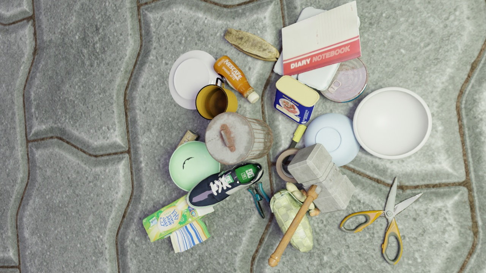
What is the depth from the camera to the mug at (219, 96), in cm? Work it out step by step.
Edges: (199, 114), (232, 91)
Real size across the view ≈ 11.7 cm
Size in pixels = sqrt((232 - 199)^2 + (114 - 91)^2) = 40 px
Focal length ≈ 350 px
Distance = focal length * real size / size in pixels = 350 * 11.7 / 40 = 102.4 cm
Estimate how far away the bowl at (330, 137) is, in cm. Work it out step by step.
Edges: (310, 122), (358, 151)
Real size across the view ≈ 14.8 cm
Size in pixels = sqrt((358 - 310)^2 + (151 - 122)^2) = 56 px
Distance = focal length * real size / size in pixels = 350 * 14.8 / 56 = 92.5 cm
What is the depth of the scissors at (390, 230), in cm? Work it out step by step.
Edges: (422, 193), (381, 251)
Real size across the view ≈ 18.1 cm
Size in pixels = sqrt((422 - 381)^2 + (251 - 193)^2) = 71 px
Distance = focal length * real size / size in pixels = 350 * 18.1 / 71 = 89.2 cm
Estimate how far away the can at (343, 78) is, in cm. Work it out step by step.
Edges: (359, 58), (330, 100)
Real size across the view ≈ 13.6 cm
Size in pixels = sqrt((359 - 330)^2 + (100 - 58)^2) = 51 px
Distance = focal length * real size / size in pixels = 350 * 13.6 / 51 = 93.3 cm
